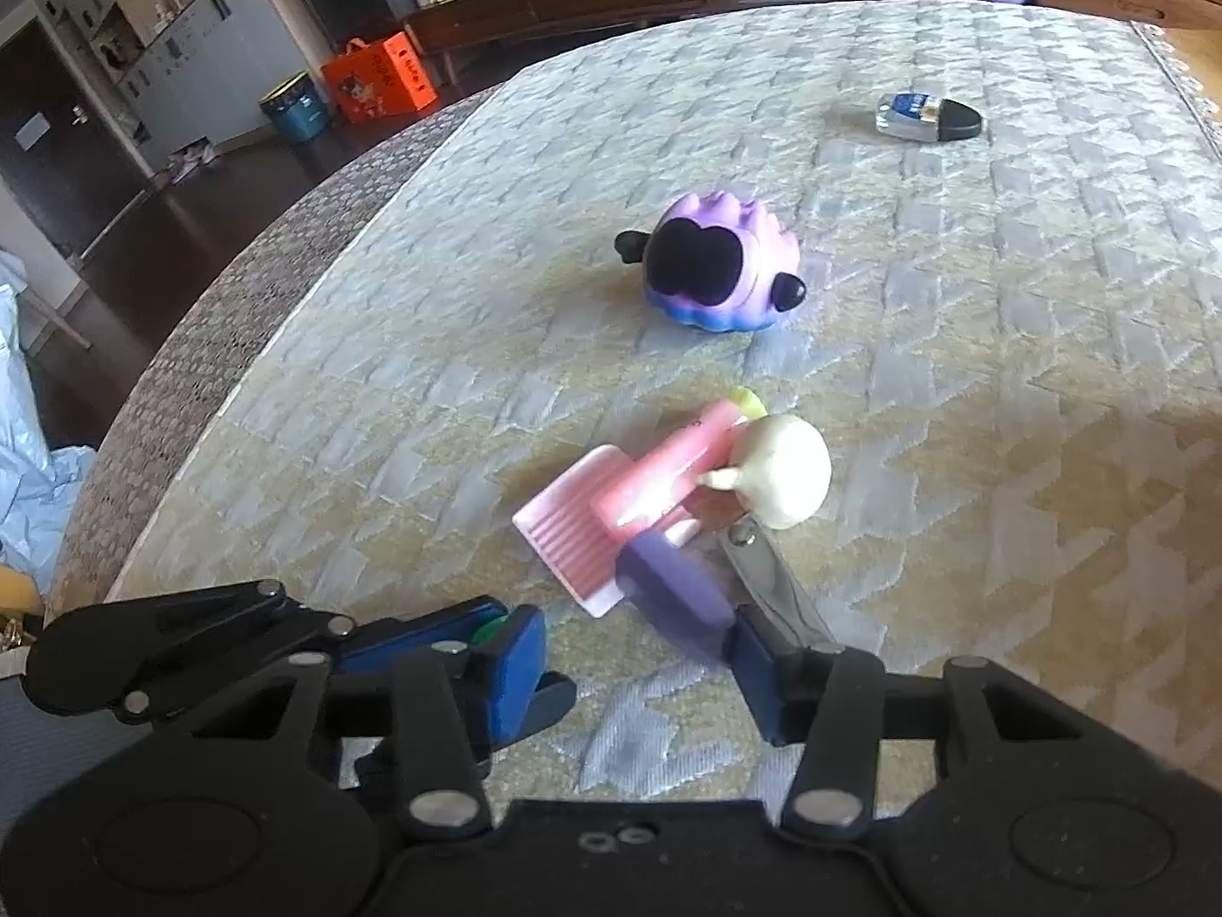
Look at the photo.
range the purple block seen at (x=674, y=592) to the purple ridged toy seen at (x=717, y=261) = 10.7 cm.
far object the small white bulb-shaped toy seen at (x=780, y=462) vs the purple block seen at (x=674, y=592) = The small white bulb-shaped toy.
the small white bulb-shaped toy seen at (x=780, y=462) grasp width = 2.9 cm.
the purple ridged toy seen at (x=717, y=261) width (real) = 5.0 cm.
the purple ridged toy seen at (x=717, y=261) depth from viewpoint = 19.3 cm.
